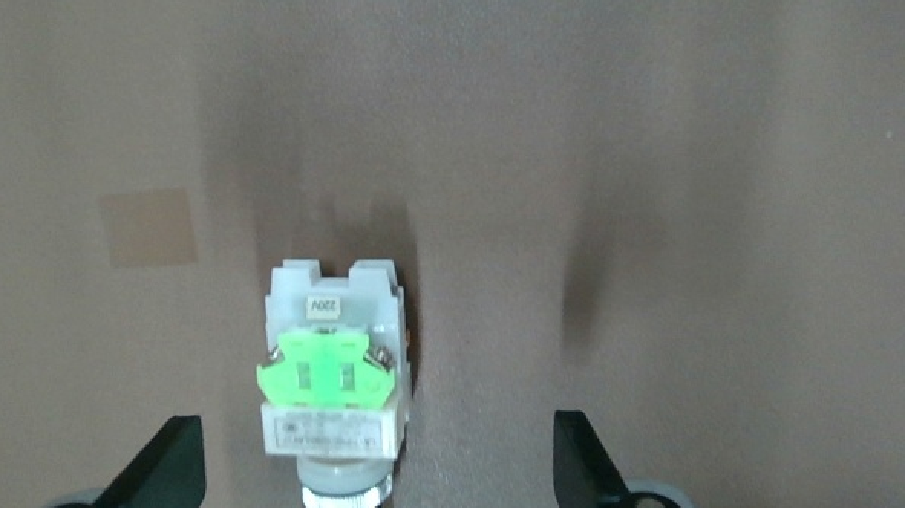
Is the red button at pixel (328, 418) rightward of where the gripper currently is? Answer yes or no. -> No
